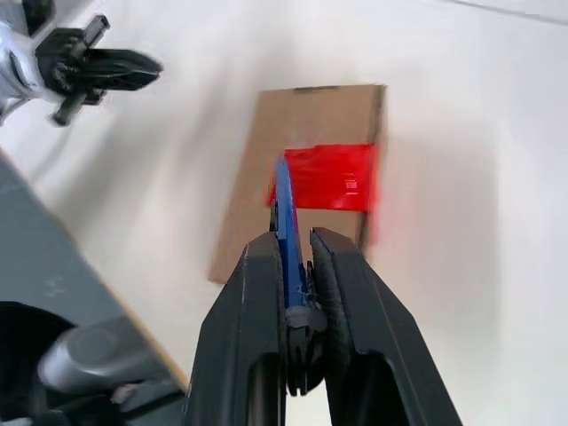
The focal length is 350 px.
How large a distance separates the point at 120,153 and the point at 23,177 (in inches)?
6.11

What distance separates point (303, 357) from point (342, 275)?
17mm

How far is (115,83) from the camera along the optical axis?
0.312 meters

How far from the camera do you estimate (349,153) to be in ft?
0.711

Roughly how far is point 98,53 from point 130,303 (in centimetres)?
22.2

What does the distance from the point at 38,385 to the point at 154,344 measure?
253 mm

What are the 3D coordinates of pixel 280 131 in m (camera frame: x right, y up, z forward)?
(0.002, 0.055, 0.248)

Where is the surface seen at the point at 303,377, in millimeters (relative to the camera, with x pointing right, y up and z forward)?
(5, -32, 65)

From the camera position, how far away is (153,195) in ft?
1.139

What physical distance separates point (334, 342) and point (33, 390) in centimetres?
51.6

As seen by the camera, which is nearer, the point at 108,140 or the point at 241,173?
the point at 241,173

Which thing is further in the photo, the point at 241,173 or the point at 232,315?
the point at 241,173

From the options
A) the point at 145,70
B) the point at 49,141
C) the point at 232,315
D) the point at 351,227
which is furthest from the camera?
the point at 49,141

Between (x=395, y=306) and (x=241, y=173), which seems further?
(x=241, y=173)

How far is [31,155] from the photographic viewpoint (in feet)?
1.469

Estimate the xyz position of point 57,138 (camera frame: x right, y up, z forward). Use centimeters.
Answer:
(-28.3, 9.2, 44.2)

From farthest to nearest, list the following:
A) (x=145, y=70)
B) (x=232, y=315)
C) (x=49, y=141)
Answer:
1. (x=49, y=141)
2. (x=145, y=70)
3. (x=232, y=315)

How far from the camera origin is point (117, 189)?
1.209ft

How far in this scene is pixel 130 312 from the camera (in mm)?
306

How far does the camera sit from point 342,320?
61 mm

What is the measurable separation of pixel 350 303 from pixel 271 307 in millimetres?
14

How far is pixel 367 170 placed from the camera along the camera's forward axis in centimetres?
20.8

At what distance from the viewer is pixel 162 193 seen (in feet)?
1.127
